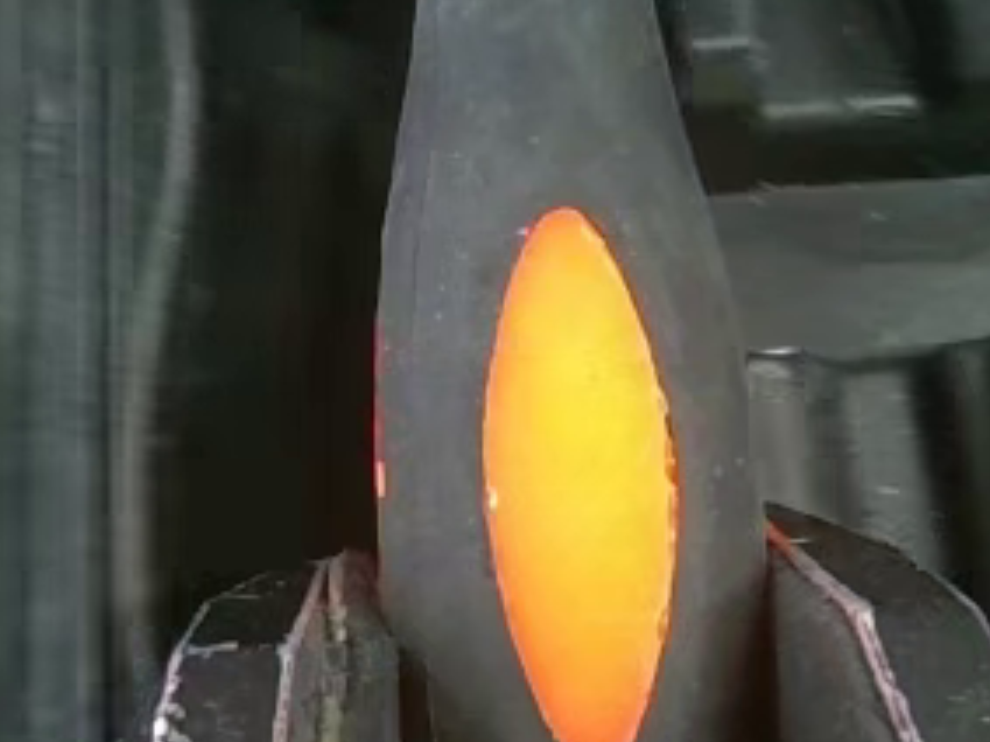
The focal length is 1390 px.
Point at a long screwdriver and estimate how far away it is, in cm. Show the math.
Position in the image: (571, 523)
Edges: (378, 351), (731, 339)
Apparent span = sqrt((731 - 378)^2 + (351 - 339)^2) = 353 px
True span: about 2.2 cm
Depth = focal length * true span / apparent span = 1390 * 2.2 / 353 = 8.7 cm
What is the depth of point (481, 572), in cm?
8.2
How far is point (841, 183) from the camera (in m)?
0.123
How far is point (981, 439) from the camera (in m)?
0.110
